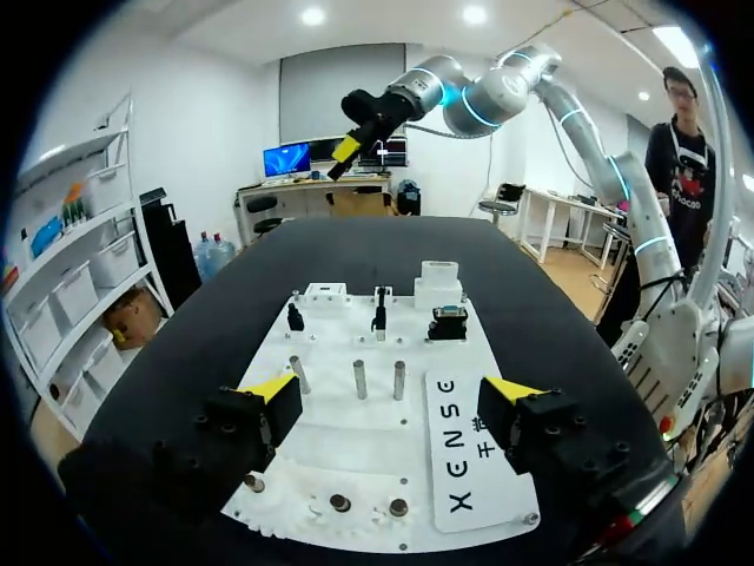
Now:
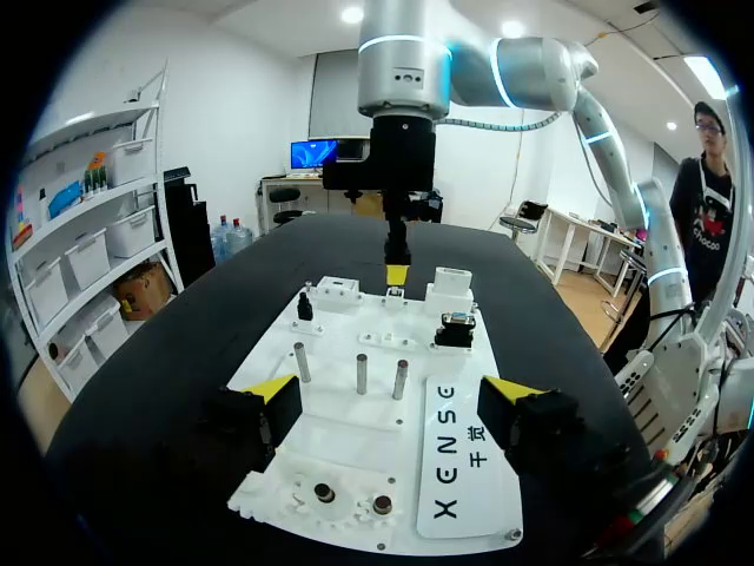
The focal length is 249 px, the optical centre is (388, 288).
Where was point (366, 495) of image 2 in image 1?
[382, 499]
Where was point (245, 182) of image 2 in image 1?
[221, 196]
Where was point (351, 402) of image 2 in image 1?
[354, 408]
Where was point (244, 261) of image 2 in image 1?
[230, 276]
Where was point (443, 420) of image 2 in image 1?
[447, 414]
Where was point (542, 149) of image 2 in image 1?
[514, 132]
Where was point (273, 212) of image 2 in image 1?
[253, 223]
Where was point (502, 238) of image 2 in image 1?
[483, 224]
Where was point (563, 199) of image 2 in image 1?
[540, 178]
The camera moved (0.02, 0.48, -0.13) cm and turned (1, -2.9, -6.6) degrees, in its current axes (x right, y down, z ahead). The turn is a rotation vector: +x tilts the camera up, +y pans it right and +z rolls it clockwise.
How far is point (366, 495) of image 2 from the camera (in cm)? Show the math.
In image 1: (382, 499)
Lens distortion: too large to triangulate
Estimated depth ≈ 11.5 cm
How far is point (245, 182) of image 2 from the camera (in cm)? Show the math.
In image 1: (221, 196)
Lens distortion: too large to triangulate
Estimated depth ≈ 210.8 cm
